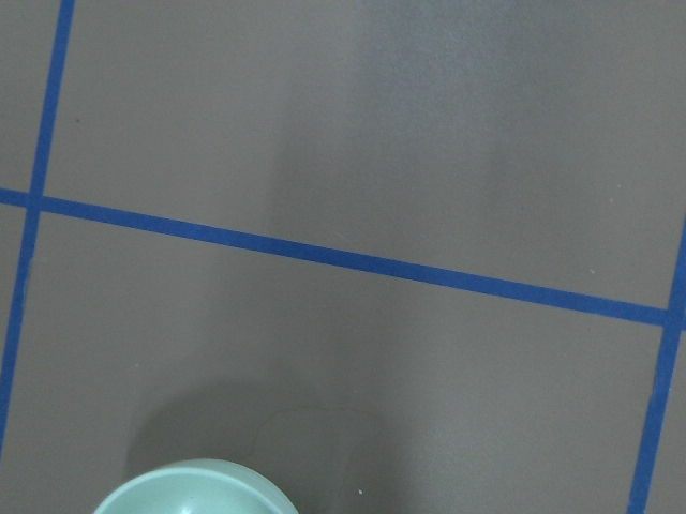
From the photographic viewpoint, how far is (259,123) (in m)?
0.308

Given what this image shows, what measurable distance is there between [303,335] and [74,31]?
247mm

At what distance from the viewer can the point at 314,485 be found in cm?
30.6

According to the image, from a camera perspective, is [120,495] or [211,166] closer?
[120,495]

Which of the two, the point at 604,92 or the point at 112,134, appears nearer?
the point at 604,92

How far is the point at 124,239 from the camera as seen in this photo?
12.50 inches

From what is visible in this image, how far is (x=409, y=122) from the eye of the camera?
0.980ft

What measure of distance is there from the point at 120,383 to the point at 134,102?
18.1 cm

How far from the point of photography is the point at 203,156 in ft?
1.024

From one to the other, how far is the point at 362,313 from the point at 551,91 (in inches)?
6.78

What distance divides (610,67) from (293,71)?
0.187 m

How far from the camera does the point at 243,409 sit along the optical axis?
0.310 meters

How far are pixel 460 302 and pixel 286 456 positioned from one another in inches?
5.66

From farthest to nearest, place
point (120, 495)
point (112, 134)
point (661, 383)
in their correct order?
point (112, 134) → point (661, 383) → point (120, 495)

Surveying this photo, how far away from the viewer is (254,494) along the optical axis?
0.830 ft

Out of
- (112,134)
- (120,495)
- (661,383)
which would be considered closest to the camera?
(120,495)

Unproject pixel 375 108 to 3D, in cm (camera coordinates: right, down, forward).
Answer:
(2.0, -8.9, 30.1)

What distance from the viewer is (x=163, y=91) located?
0.314 meters

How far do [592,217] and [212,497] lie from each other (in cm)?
28.4

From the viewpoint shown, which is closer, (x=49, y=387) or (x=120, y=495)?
(x=120, y=495)

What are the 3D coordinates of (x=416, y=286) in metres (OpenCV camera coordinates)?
(0.044, 0.019, 0.299)

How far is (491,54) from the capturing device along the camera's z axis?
0.294m

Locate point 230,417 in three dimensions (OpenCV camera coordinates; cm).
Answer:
(-7.1, 10.2, 31.1)
